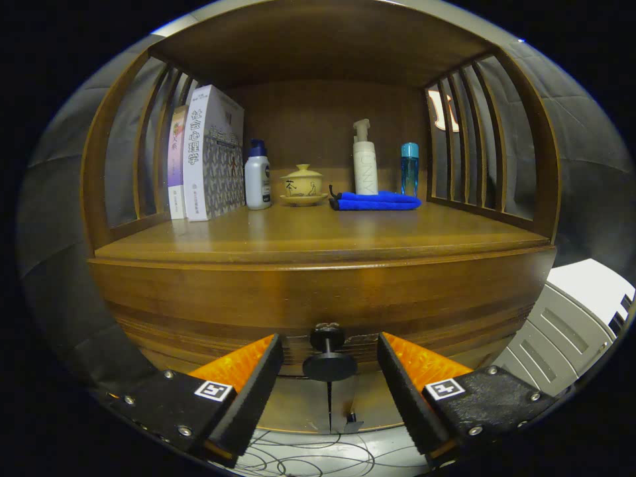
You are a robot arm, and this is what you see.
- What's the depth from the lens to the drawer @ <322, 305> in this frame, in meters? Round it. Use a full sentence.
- Looking through the camera, the drawer @ <322, 305> is about 0.14 meters away.
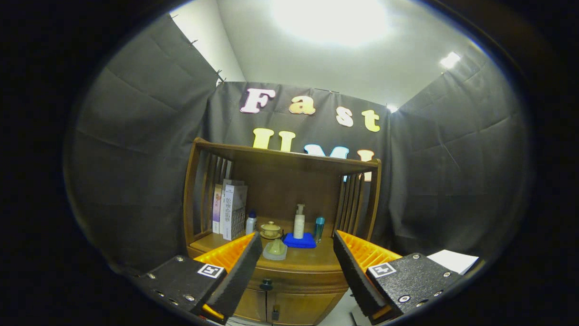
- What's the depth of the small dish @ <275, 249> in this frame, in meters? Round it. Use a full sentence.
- Looking through the camera, the small dish @ <275, 249> is about 0.42 meters away.
